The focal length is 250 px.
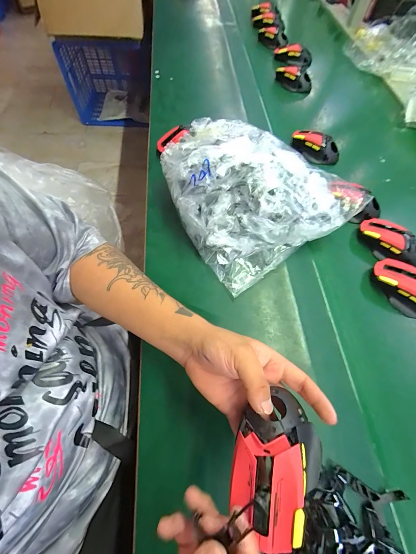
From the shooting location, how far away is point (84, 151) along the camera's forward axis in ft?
5.137

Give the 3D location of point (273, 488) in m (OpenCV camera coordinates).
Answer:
(0.054, 0.175, 0.209)

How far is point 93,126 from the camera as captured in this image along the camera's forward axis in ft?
5.288

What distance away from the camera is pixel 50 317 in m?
0.277

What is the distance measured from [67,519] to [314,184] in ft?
1.917

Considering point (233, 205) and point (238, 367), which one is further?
point (233, 205)

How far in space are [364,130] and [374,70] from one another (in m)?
0.158

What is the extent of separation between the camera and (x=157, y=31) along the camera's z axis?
0.963m

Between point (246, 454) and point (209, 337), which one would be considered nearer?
point (246, 454)

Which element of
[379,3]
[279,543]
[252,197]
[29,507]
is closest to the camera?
[279,543]

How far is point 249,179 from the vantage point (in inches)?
16.02

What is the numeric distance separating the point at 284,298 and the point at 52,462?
0.361m

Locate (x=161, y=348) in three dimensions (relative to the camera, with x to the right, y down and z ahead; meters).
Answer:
(-0.060, 0.090, 0.317)

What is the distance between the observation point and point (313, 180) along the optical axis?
420 millimetres

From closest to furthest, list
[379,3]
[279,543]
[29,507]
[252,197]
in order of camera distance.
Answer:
[279,543] < [29,507] < [252,197] < [379,3]

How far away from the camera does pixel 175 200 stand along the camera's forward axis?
0.439 metres

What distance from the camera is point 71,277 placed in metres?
0.342

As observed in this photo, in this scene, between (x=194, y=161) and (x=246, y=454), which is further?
(x=194, y=161)

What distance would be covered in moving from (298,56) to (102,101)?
4.590 feet

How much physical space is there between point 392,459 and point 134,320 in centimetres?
40.6

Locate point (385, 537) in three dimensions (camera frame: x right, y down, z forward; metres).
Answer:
(0.190, 0.278, 0.275)

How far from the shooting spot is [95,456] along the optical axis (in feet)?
1.052

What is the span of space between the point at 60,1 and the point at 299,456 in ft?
6.067
